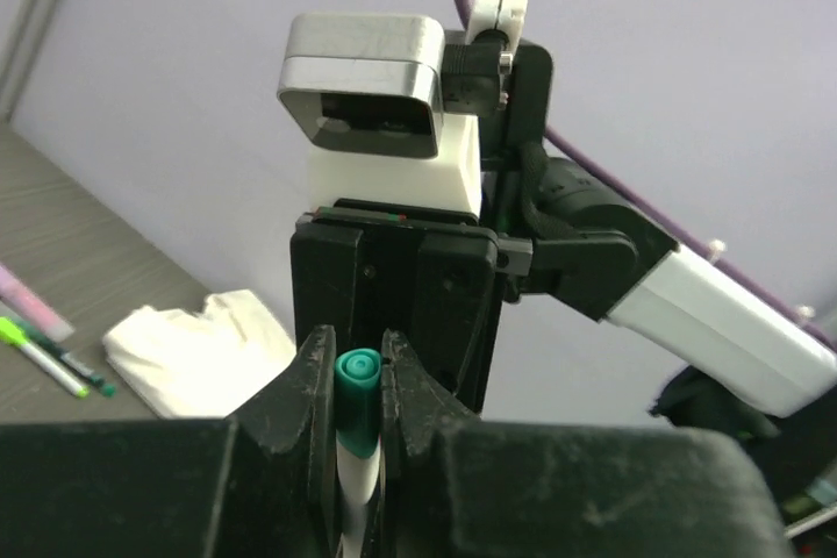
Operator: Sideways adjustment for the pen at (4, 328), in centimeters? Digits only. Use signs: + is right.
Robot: -32.6
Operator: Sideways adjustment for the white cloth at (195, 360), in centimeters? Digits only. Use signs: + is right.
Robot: -18.3
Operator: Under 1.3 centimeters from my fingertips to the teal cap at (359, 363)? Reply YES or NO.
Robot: NO.
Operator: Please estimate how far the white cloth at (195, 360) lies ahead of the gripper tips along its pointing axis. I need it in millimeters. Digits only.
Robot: 206
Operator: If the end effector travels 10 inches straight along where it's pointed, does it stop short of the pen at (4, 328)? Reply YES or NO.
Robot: NO.
